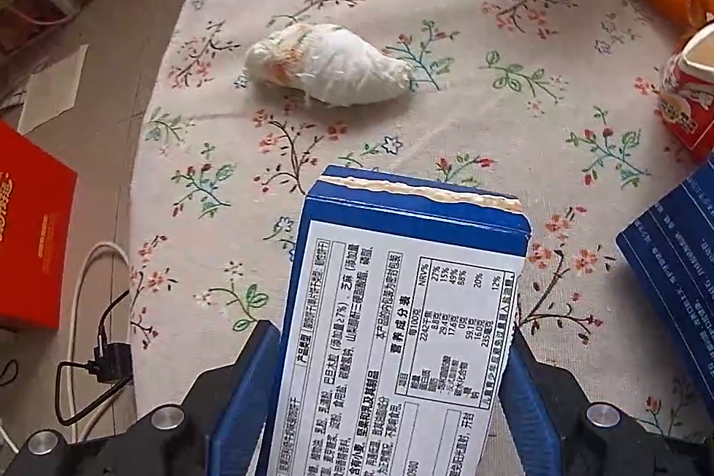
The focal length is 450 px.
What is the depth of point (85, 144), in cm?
61.4
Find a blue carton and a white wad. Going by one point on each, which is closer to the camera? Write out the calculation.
Blue carton: at (400, 314), depth ~ 10.5 cm
White wad: at (323, 60), depth ~ 20.1 cm
Depths: 10.5 < 20.1
Closer to the camera: blue carton
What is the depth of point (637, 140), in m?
0.188
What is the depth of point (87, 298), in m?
0.514
